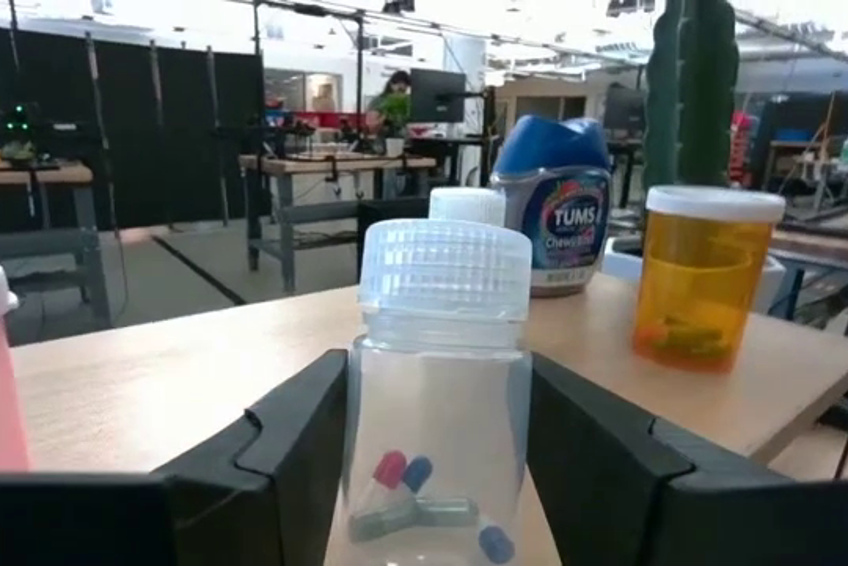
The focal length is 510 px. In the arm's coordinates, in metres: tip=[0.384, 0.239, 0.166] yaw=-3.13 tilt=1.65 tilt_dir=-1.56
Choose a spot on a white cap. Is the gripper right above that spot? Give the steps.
White cap: pixel (445, 266)
Spot straight below the gripper: (432, 515)
Error right in the image: about -0.002 m
Error up in the image: about -0.011 m (measured in the arm's xy plane; from this camera angle, the point appears above the landing spot)
Image right, in the arm's axes = (cos(yaw), sin(yaw)) = (cos(-3.13), sin(-3.13)) = (-1.000, -0.012)
Image up, in the arm's axes = (-sin(yaw), cos(yaw)) = (0.012, -1.000)
Move = error right * image right + error up * image up = -0.002 * (-1.000, -0.012) + (-0.011) * (0.012, -1.000) = (0.002, 0.011) m
Goal = tip + move = (0.384, 0.239) + (0.002, 0.011) = (0.386, 0.250) m
Distance to move = sqrt(0.002^2 + 0.011^2) = 0.011 m
Lined up (within 0.02 m)? 0.011 < 0.02, so yes
